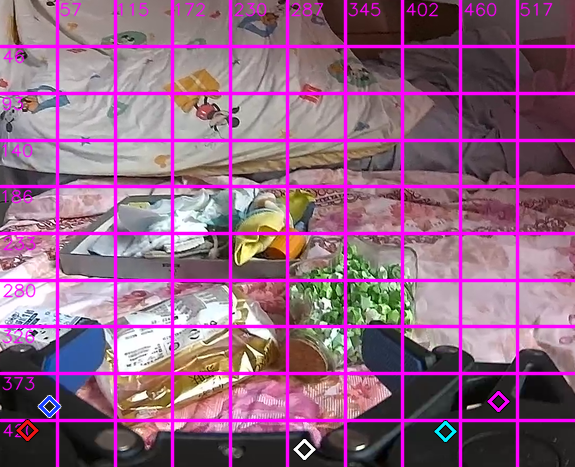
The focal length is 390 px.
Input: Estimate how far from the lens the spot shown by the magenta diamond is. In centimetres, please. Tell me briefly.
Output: Somewhere near 6.6 cm.
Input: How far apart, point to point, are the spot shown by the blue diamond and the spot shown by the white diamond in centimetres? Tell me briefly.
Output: Approximately 4.8 cm.
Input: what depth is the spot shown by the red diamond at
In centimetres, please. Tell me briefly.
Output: Depth: 4.9 cm.
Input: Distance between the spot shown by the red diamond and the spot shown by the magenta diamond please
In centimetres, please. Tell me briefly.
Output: My estimate is 8.9 cm.
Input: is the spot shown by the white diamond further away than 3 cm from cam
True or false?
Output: true
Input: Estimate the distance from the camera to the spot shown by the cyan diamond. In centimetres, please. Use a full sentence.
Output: The spot shown by the cyan diamond sits about 5.9 cm away.
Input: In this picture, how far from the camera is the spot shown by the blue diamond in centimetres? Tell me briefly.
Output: Close to 5.8 cm.
